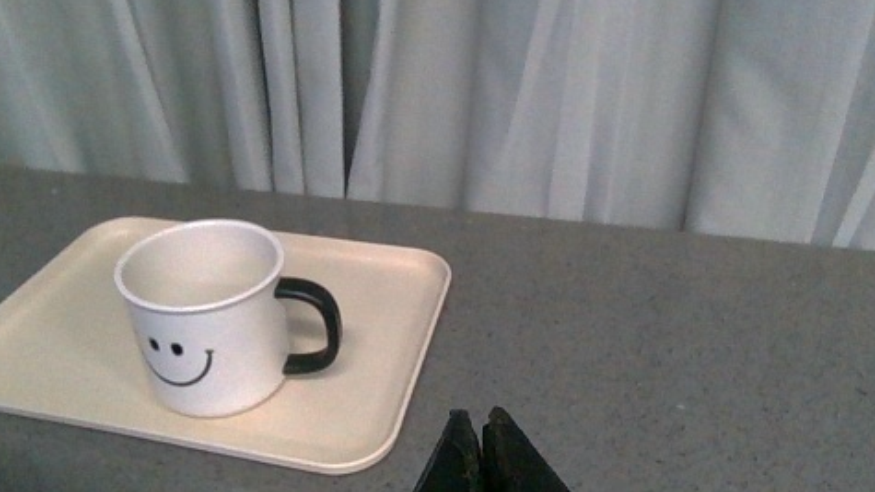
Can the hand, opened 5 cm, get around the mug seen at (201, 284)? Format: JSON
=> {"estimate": false}
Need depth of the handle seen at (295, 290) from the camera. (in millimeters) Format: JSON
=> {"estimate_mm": 412}
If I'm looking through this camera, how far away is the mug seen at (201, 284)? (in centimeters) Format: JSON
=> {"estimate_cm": 46.5}
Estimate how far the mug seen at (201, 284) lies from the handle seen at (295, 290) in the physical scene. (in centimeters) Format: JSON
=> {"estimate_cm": 8.6}
